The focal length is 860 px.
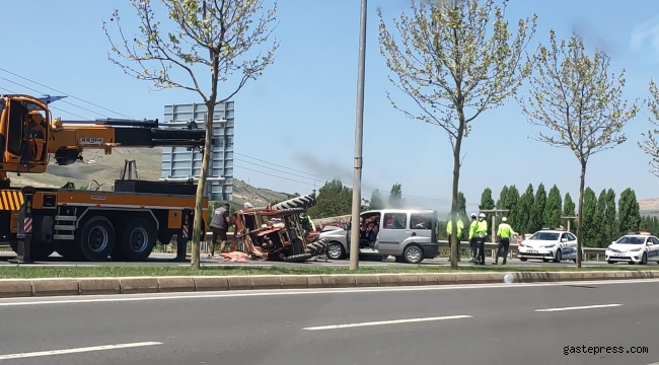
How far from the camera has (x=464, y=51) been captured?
1942cm

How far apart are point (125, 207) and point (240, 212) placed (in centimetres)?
460

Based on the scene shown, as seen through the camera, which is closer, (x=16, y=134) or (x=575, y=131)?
(x=16, y=134)

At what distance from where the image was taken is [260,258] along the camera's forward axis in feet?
77.8

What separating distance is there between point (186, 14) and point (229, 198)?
401 inches

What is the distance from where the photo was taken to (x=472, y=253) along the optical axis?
2806 cm

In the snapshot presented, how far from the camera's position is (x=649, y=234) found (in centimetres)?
3956

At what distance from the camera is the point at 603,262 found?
4344cm

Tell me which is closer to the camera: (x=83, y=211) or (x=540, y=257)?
(x=83, y=211)

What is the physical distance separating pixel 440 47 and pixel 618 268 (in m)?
12.2

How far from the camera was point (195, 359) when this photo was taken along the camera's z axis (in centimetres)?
773

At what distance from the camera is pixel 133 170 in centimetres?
2139

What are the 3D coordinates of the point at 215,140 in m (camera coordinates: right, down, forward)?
(-3.16, -1.17, 23.77)

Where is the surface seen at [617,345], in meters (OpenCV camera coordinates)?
(3.34, 1.88, 9.92)

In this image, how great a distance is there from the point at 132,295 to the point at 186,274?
2.09 metres

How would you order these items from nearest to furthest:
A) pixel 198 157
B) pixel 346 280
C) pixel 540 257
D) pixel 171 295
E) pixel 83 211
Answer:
pixel 171 295 < pixel 346 280 < pixel 83 211 < pixel 198 157 < pixel 540 257

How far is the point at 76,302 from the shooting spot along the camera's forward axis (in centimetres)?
1105

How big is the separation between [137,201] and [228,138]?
419cm

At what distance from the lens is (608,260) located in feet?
125

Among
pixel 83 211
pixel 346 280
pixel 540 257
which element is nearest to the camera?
pixel 346 280

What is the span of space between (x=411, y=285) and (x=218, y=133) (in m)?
9.03

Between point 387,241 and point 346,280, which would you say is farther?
point 387,241

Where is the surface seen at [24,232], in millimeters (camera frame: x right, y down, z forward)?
(-6404, 1055, 18031)
